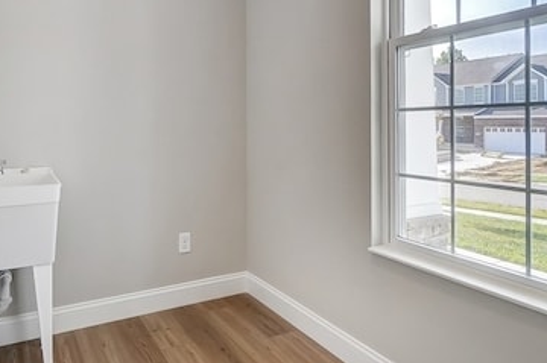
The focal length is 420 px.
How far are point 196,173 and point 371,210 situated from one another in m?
1.18

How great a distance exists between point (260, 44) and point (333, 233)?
1247mm

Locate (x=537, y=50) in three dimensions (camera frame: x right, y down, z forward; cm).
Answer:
(83, -42, 138)

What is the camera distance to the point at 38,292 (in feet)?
6.01

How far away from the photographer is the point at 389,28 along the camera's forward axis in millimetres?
1832

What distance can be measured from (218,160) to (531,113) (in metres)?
1.76

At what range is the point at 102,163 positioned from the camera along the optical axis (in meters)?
2.31

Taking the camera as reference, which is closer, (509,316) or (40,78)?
(509,316)

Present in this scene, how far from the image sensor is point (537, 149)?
4.65ft

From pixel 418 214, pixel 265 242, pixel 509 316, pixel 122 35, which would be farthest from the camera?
pixel 265 242

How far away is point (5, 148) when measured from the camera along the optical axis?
2.02 metres

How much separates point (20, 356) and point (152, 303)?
726 millimetres

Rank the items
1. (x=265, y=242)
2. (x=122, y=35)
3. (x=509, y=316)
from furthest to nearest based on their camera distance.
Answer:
1. (x=265, y=242)
2. (x=122, y=35)
3. (x=509, y=316)

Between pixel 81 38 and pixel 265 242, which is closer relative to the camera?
pixel 81 38

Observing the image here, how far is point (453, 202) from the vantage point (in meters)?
1.70

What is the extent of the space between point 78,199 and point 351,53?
164 centimetres

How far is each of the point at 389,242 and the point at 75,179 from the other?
1.65 metres

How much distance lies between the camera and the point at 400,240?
1909mm

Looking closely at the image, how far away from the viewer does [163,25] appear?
240 cm

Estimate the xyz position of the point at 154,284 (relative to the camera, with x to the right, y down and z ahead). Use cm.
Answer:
(-73, 61, 257)

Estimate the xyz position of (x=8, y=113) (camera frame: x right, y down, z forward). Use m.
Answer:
(-1.37, -0.35, 2.00)

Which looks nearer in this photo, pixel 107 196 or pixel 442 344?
pixel 442 344

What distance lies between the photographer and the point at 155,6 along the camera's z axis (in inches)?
92.7
